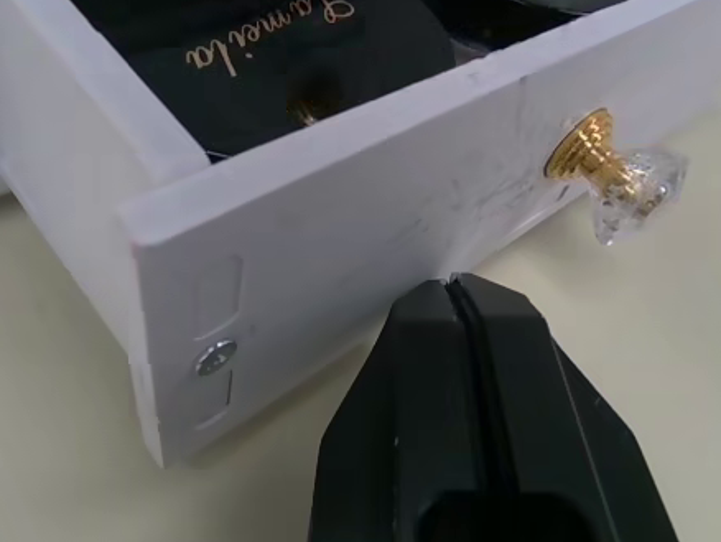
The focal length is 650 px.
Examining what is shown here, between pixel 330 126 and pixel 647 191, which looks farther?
pixel 647 191

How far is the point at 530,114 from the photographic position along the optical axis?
7.9 centimetres

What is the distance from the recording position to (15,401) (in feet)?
0.340

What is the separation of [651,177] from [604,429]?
4.4 cm

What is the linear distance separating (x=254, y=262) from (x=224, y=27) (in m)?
0.044

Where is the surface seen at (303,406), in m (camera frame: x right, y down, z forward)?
(-0.009, 0.021, 0.104)

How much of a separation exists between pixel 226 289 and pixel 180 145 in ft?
0.047

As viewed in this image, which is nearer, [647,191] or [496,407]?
[496,407]

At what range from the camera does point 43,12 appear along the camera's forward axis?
0.064 m

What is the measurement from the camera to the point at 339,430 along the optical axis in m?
0.067

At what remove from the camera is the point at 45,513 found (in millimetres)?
97

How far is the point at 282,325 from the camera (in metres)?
0.077

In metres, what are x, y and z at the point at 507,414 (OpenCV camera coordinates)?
(0.014, 0.014, 0.063)

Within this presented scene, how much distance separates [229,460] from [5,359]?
0.130 ft

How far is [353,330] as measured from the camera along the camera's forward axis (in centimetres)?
9.3

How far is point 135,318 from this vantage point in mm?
63

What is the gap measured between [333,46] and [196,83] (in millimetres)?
21

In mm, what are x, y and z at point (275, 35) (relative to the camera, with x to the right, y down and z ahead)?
(-12, -34, 92)

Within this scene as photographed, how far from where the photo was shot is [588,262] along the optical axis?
0.134 metres

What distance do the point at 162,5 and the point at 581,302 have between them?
91mm

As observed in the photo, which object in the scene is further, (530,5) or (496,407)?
(530,5)
